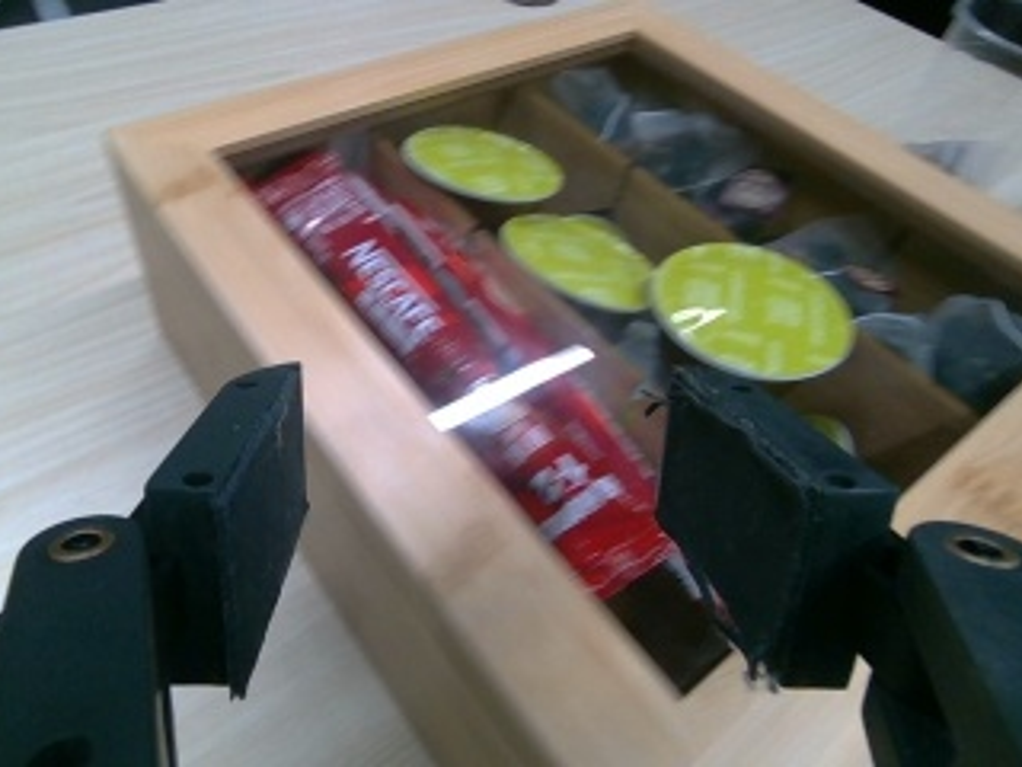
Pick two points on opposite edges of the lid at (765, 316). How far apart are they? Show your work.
True size ~ 5.4 cm
Endpoints: (653, 279), (850, 345)
Size in the image = sqrt((850 - 653)**2 + (345 - 279)**2) = 208 px
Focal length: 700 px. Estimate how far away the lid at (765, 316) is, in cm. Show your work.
Distance from the camera = focal length * true size / size in the image = 700 * 5.4 / 208 = 18.2 cm
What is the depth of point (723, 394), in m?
0.09
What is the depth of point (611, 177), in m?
0.24
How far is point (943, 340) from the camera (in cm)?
21.1
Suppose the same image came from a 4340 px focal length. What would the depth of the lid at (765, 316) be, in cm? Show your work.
Distance from the camera = focal length * true size / size in the image = 4340 * 5.4 / 208 = 112.7 cm
